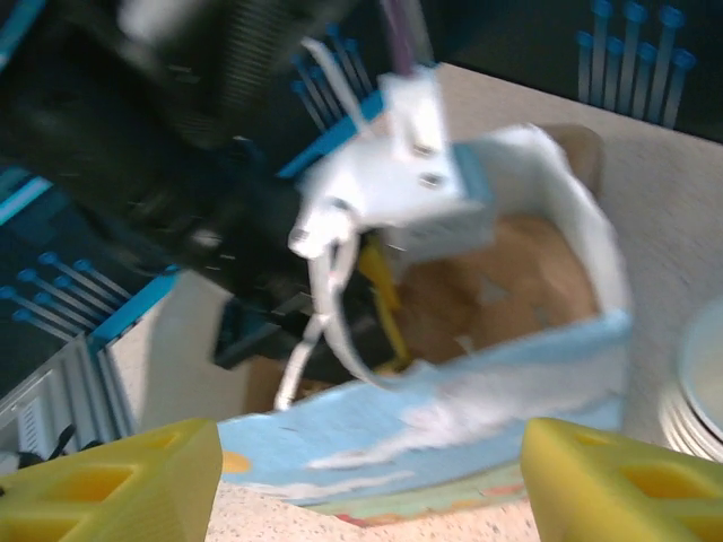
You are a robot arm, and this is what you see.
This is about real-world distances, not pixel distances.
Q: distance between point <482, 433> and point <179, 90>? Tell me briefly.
17.9 cm
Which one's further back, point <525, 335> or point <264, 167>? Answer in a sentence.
My answer is point <525, 335>.
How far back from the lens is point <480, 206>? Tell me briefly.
About 16.3 cm from the camera.
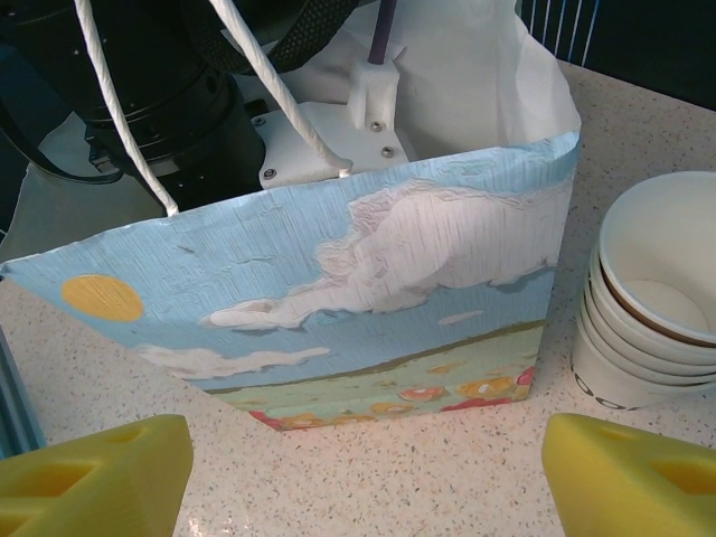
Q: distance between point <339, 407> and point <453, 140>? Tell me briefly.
20.0 cm
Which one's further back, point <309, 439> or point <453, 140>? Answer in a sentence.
My answer is point <309, 439>.
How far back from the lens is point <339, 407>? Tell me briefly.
About 32.0 cm from the camera.
